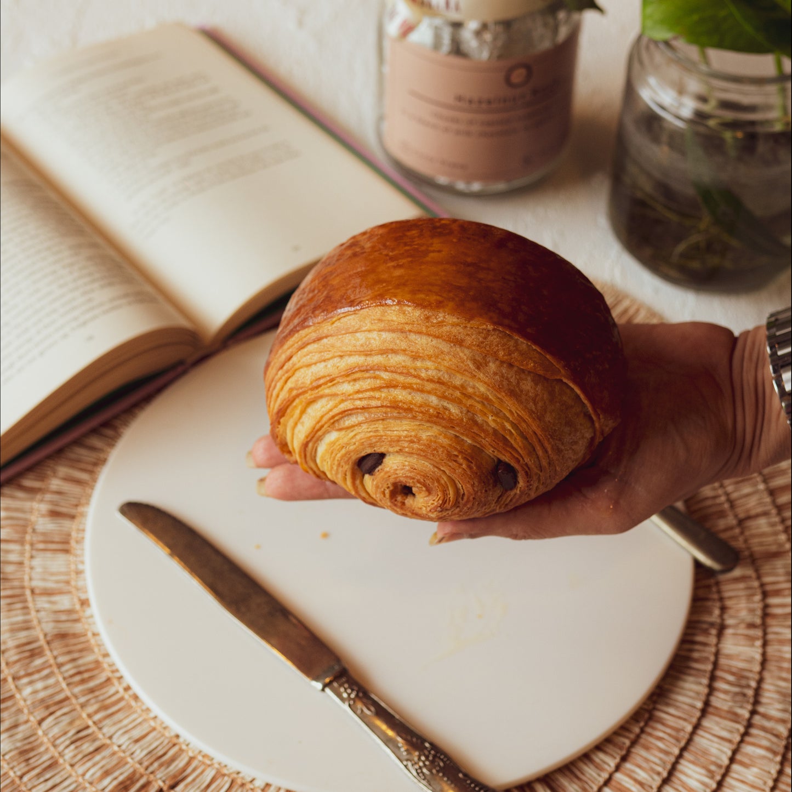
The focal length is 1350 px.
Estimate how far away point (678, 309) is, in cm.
59.3
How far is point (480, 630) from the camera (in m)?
0.48
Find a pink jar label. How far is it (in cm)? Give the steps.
Location: (478, 112)
Opposite edges: (384, 115), (569, 108)
Apparent size = √((569 - 384)² + (115 - 108)²) = 185 px
Real size ≈ 8.0 cm
Depth = focal length · real size / apparent size = 1350 · 8.0 / 185 = 58.4 cm
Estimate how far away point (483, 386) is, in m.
0.40
